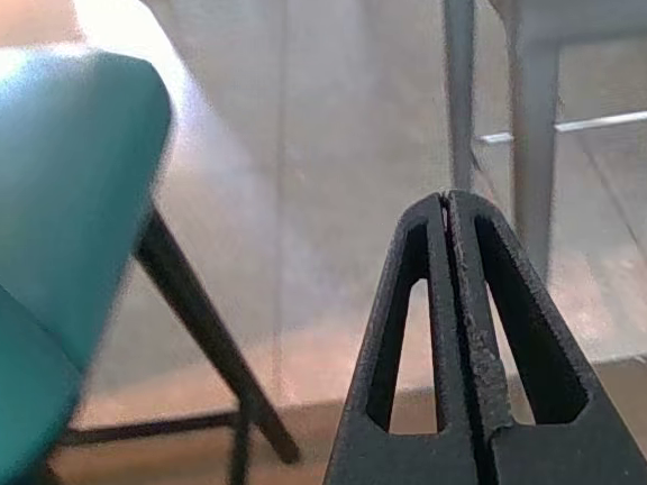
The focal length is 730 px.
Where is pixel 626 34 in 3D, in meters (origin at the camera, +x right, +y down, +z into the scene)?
(0.277, -0.190, 0.630)

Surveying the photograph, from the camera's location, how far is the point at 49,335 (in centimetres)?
38.2

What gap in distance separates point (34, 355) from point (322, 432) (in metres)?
0.710

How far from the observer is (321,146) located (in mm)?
1564

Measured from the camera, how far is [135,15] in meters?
2.251

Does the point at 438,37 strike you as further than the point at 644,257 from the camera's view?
Yes

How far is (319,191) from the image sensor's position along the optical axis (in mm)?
1447

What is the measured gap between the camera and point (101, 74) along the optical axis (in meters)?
0.552

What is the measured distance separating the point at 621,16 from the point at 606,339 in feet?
1.900

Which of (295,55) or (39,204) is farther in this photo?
(295,55)

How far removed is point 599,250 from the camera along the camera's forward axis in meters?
1.191

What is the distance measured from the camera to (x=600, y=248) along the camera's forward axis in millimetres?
1195

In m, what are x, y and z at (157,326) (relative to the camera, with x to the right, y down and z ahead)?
(-0.271, 0.139, 1.238)

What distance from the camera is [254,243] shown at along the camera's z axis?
1.359 m

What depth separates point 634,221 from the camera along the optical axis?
4.028 feet

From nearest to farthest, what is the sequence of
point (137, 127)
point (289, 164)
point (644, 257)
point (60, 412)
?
point (60, 412) < point (137, 127) < point (644, 257) < point (289, 164)

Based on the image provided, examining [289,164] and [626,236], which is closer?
[626,236]

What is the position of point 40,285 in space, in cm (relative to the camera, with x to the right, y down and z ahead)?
(-14.4, 2.2, 38.7)

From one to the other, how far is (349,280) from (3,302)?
92.3 centimetres

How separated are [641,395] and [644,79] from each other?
0.885m

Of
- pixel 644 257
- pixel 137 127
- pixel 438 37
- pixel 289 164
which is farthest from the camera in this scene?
pixel 438 37

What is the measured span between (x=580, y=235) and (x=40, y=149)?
0.982 metres

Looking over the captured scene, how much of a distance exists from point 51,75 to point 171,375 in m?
0.686
